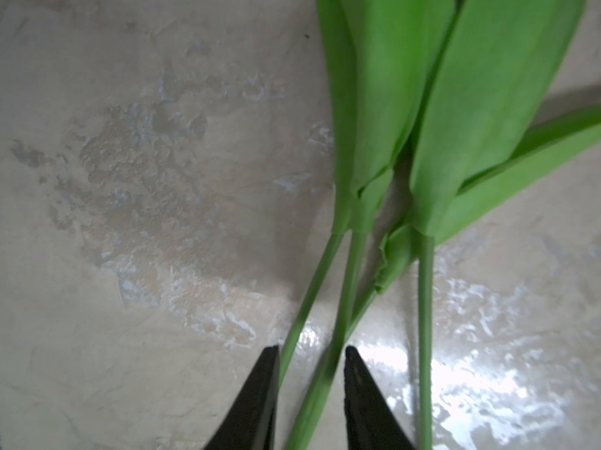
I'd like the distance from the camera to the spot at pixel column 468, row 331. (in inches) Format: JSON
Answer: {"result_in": 4.2}
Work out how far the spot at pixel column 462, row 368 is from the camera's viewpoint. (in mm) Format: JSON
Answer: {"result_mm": 111}
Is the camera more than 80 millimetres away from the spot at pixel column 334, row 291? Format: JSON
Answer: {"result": true}
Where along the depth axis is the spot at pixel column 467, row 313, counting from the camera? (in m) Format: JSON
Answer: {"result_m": 0.105}
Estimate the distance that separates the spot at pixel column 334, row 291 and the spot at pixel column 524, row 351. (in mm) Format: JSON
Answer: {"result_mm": 83}
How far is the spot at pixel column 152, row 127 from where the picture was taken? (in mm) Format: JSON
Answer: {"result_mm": 112}
